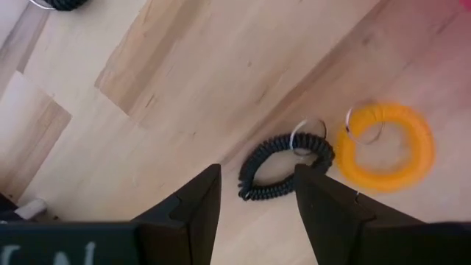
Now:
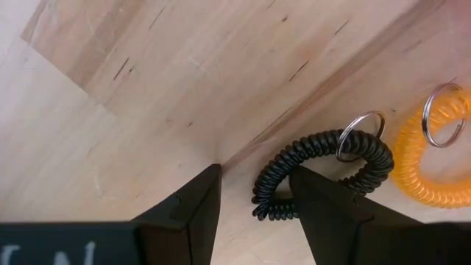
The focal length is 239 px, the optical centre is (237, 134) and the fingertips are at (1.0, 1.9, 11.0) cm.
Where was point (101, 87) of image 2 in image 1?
[138, 112]
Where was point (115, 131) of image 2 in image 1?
[146, 140]
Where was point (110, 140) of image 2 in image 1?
[142, 147]
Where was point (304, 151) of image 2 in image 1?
[270, 148]
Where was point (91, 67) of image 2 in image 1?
[132, 100]
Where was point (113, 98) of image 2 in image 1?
[145, 118]
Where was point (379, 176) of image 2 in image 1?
[326, 166]
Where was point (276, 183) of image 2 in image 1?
[253, 172]
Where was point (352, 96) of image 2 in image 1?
[301, 111]
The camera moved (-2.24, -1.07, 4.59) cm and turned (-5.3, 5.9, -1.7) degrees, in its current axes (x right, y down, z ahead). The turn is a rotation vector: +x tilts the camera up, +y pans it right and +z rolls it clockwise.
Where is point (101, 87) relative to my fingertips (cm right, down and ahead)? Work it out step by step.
In image 1: (138, 112)
Lens distortion: small
Without the rotation = (138, 112) rotated by (5.3, -5.9, 1.7) degrees = (107, 84)
Shift in x = 107 − 101 = 6 px, too small to triangulate
Depth ≈ 9.8 cm
Right of the camera = (x − centre x) × depth / focal length = (101 − 237) × 9.8 / 239 = -5.6 cm
Down from the camera = (y − centre y) × depth / focal length = (87 − 134) × 9.8 / 239 = -1.9 cm
Offset = (right, down, depth) − fingertips = (-5.6, -1.9, 9.8) − (1.0, 1.9, 11.0) = (-6.6, -3.8, -1.2) cm
Between the fingers? no
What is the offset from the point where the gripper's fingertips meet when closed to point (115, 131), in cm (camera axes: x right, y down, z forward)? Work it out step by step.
In image 1: (146, 140)
Lens distortion: small, but the shift is too small to rely on once the turn is undone
Depth ≈ 10.5 cm
Right of the camera = (x − centre x) × depth / focal length = (115 − 237) × 10.5 / 239 = -5.4 cm
Down from the camera = (y − centre y) × depth / focal length = (131 − 134) × 10.5 / 239 = -0.1 cm
Offset = (right, down, depth) − fingertips = (-5.4, -0.1, 10.5) − (1.0, 1.9, 11.0) = (-6.4, -2.0, -0.5) cm
Between the fingers? no
